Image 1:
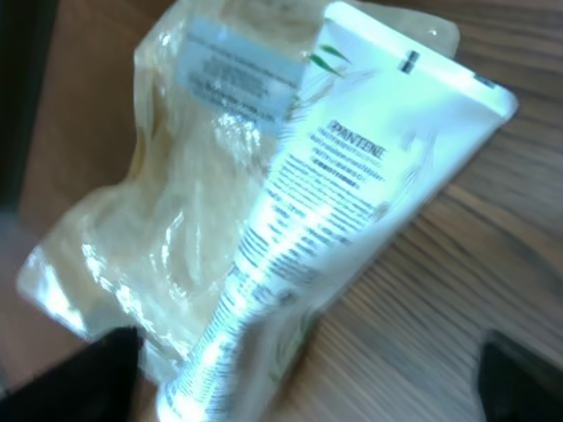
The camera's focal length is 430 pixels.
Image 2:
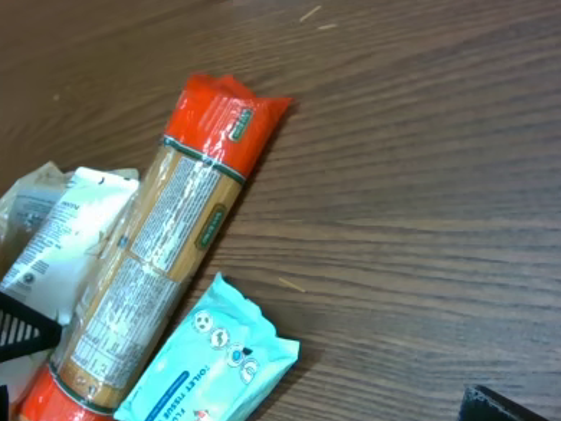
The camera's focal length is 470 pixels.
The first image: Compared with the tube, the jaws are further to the left in the image.
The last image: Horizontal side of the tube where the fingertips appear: right
